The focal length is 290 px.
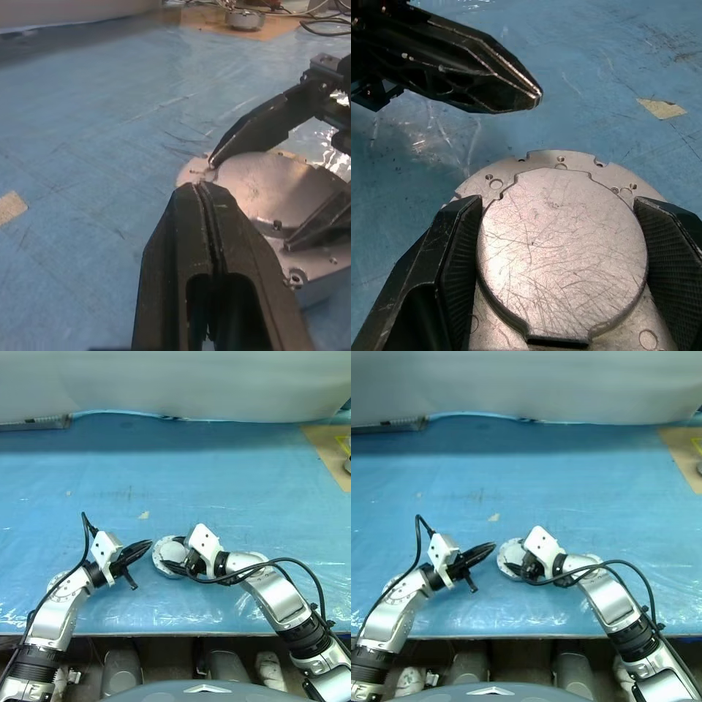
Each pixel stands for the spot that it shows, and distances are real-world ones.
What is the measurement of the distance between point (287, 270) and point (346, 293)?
6.0 centimetres

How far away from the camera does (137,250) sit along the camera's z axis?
15.7 cm

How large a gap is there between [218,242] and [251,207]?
61mm

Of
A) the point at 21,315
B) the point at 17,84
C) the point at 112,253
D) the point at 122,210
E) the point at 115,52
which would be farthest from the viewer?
the point at 115,52

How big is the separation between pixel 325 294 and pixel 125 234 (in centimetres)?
10.5

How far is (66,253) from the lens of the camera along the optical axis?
0.153 metres

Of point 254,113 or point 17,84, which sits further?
point 17,84

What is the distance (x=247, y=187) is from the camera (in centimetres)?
13.5

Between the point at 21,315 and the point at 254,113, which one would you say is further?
the point at 254,113

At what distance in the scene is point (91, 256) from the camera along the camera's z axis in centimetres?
15.2

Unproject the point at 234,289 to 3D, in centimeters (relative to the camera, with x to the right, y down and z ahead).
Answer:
(1.3, 2.5, 6.2)

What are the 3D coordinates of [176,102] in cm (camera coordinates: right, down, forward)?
(0.0, -8.4, 32.7)

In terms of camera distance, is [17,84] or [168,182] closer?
[168,182]

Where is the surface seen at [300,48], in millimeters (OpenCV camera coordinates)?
(243, -247, 561)

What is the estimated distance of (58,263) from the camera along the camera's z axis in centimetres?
14.7

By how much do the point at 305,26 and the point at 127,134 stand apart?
2.128 feet

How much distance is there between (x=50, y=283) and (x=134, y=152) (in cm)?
12.4

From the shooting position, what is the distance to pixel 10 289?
0.440ft

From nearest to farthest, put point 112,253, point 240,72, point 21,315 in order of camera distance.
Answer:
point 21,315 < point 112,253 < point 240,72

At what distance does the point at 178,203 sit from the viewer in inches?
3.18

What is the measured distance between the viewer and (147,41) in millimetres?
565

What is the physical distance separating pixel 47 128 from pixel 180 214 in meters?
0.233

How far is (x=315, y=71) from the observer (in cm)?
16.2
